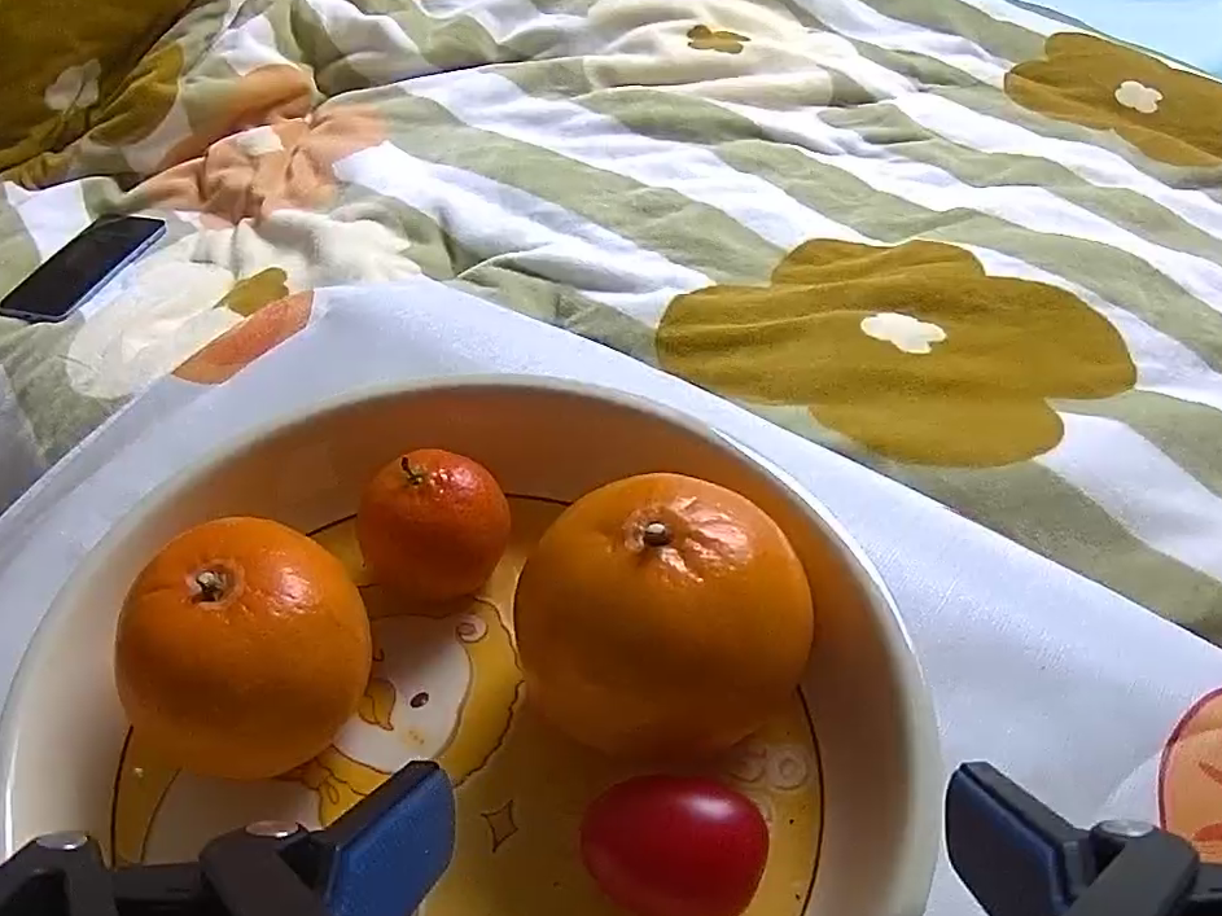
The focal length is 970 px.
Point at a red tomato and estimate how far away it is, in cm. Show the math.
Pixel: (675, 849)
Edges: (584, 821), (761, 874)
Size in pixels = √((761 − 584)² + (874 − 821)²) = 185 px
True size ≈ 3.5 cm
Depth = focal length × true size ÷ size in pixels = 970 × 3.5 ÷ 185 = 18.4 cm
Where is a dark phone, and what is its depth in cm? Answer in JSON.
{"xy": [84, 263], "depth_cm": 63.8}
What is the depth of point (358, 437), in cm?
23.3
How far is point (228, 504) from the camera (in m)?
0.22
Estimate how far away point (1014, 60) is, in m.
0.90
